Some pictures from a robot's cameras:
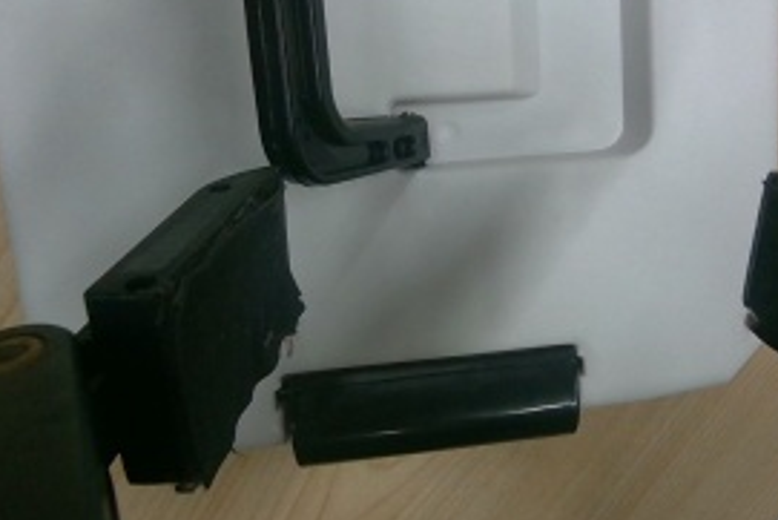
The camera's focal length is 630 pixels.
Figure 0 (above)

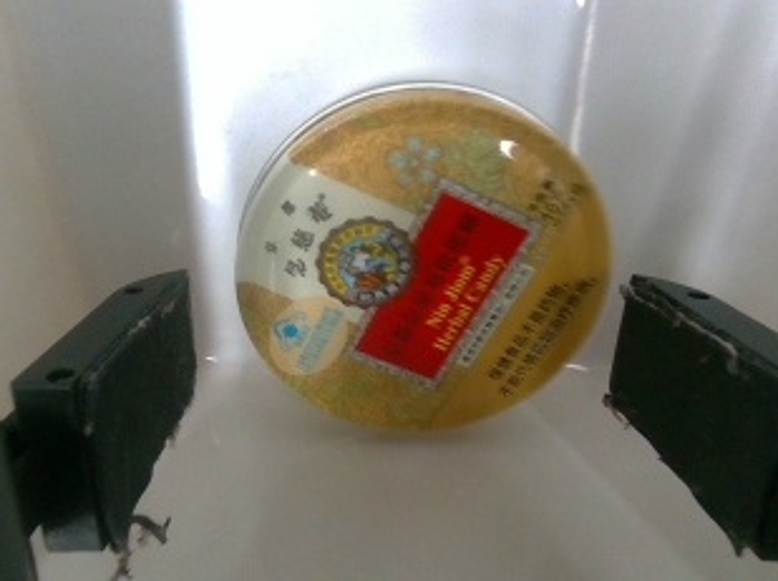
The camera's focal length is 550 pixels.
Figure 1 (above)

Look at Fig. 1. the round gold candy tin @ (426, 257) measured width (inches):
2.6
